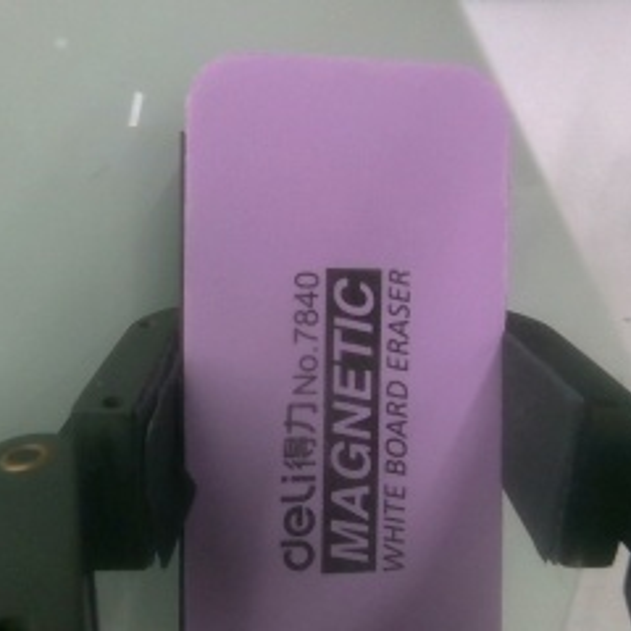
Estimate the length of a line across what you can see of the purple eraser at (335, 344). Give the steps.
Actual size ≈ 4.9 cm
Opposite edges: (185, 342), (498, 348)
Apparent size = √((498 − 185)² + (348 − 342)²) = 313 px
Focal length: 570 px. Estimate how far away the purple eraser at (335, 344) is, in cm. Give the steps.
Depth = focal length × actual size / apparent size = 570 × 4.9 / 313 = 8.9 cm
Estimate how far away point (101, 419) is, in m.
0.070
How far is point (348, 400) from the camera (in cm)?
8.7
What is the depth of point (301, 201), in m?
0.087
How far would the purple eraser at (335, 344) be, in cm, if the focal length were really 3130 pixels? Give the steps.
Depth = focal length × actual size / apparent size = 3130 × 4.9 / 313 = 49.0 cm
